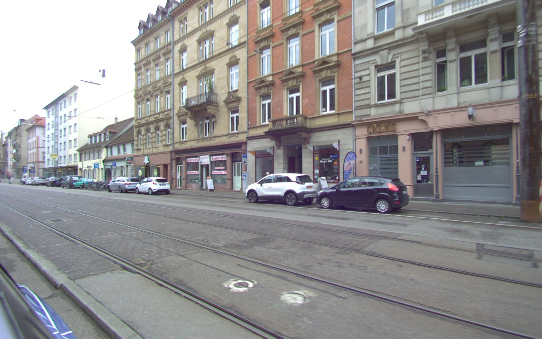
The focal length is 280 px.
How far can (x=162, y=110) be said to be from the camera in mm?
31536

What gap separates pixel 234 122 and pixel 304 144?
25.2 feet

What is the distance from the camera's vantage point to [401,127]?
14807 millimetres

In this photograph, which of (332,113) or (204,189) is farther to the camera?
(204,189)

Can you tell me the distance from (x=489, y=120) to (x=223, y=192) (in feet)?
59.3

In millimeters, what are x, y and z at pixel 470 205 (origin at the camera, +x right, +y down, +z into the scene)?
(8153, 1441, 11291)

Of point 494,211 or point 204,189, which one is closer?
point 494,211

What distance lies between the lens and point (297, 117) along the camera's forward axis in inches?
832

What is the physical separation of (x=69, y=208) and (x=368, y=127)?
1538 cm

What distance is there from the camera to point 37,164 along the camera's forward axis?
3028 inches

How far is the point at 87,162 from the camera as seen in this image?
49119 millimetres

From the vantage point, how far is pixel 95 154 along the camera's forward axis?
4631cm

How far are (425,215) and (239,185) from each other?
16.1 metres

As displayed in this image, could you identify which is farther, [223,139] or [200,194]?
[223,139]

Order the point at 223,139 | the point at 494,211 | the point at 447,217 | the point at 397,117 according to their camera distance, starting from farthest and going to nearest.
the point at 223,139, the point at 397,117, the point at 494,211, the point at 447,217

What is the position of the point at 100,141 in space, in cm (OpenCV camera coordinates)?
(-2889, -447, 4884)

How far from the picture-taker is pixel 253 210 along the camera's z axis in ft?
36.9

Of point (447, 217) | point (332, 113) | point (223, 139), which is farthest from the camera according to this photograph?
point (223, 139)

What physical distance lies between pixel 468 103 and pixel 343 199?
6.54 m

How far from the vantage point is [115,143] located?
137 feet

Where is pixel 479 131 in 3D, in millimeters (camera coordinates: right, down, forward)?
(9762, -1659, 12952)

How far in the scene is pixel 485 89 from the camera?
41.2 ft

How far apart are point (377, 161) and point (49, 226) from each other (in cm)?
1484
